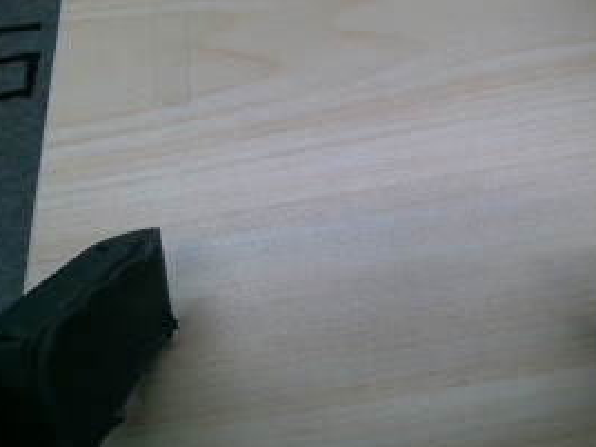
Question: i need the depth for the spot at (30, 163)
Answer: In camera coordinates, the spot at (30, 163) has a depth of 91.8 centimetres.

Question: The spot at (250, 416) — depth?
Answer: Relative to the camera, the spot at (250, 416) sits at a depth of 9.3 centimetres.

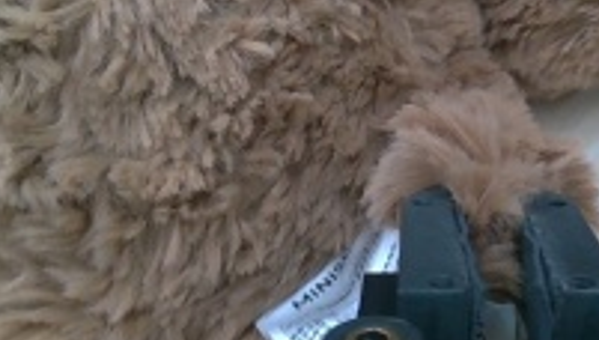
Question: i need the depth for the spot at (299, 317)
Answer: In camera coordinates, the spot at (299, 317) has a depth of 11.8 centimetres.

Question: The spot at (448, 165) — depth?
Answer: Relative to the camera, the spot at (448, 165) sits at a depth of 11.5 centimetres.

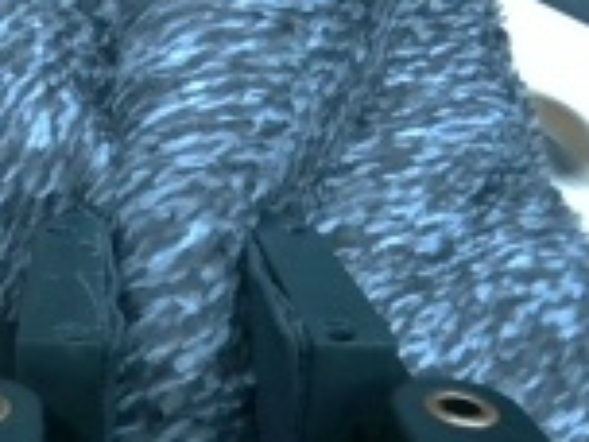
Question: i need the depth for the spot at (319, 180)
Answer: In camera coordinates, the spot at (319, 180) has a depth of 12.3 centimetres.

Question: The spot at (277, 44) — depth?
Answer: Relative to the camera, the spot at (277, 44) sits at a depth of 11.1 centimetres.

